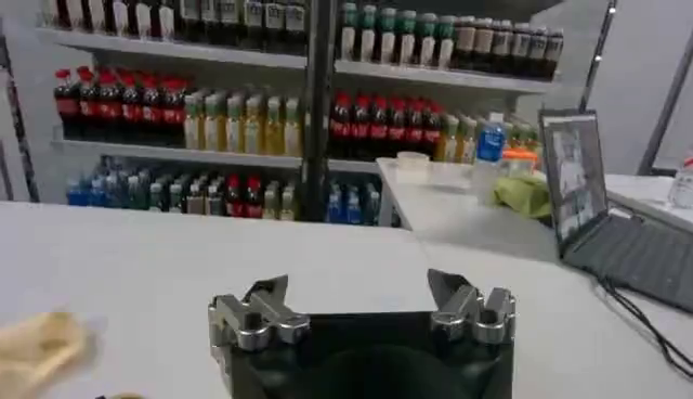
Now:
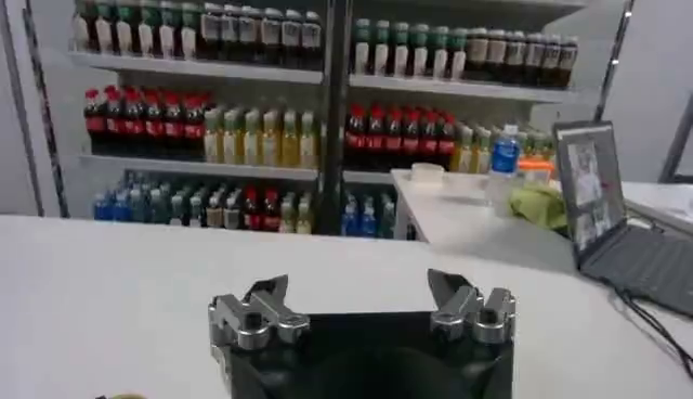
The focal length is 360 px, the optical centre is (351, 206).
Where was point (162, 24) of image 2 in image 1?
[138, 2]
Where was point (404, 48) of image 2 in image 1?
[391, 34]
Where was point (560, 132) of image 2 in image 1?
[546, 119]
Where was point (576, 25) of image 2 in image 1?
[563, 16]
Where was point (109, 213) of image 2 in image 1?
[85, 200]
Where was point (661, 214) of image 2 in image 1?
[640, 204]
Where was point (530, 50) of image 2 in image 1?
[516, 40]
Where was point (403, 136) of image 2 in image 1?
[389, 124]
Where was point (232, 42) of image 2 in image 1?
[213, 24]
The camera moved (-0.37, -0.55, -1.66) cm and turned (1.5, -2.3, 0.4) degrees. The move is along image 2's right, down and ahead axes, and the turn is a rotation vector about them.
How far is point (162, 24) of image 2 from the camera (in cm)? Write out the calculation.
Match in image 1: (138, 2)
Lens distortion: small
Without the rotation = (138, 2) rotated by (-1.5, 2.3, -0.4) degrees = (159, 20)
Shift in y = 20 - 24 = -4 px, too small to triangulate
Depth: about 126.4 cm
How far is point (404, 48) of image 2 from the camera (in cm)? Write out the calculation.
Match in image 1: (391, 34)
Lens distortion: small
Without the rotation = (391, 34) rotated by (-1.5, 2.3, -0.4) degrees = (404, 44)
Shift in y = 44 - 48 = -4 px, too small to triangulate
Depth: about 131.7 cm
